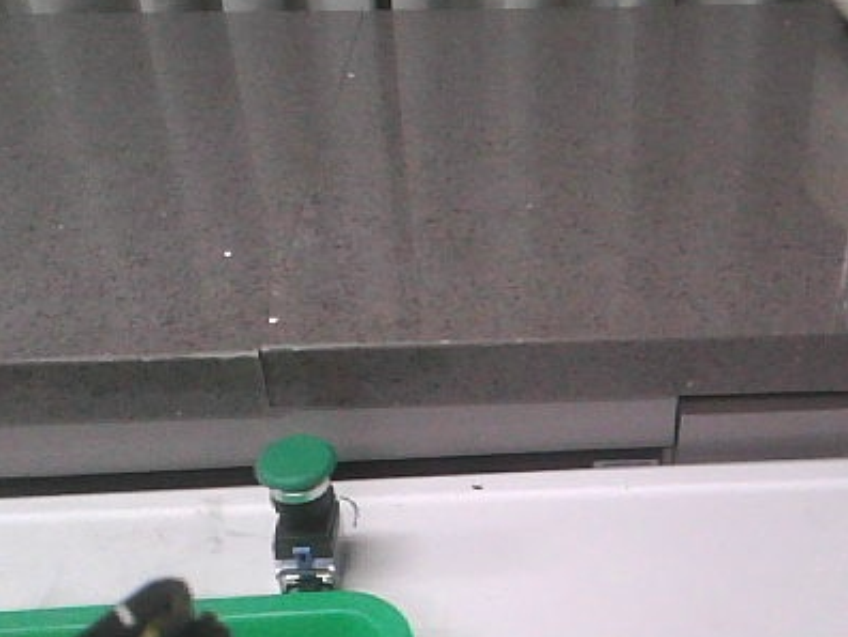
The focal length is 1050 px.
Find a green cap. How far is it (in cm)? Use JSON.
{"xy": [297, 462], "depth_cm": 50.7}
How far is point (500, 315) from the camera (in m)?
0.58
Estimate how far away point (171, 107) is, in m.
0.85
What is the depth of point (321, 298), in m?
0.60
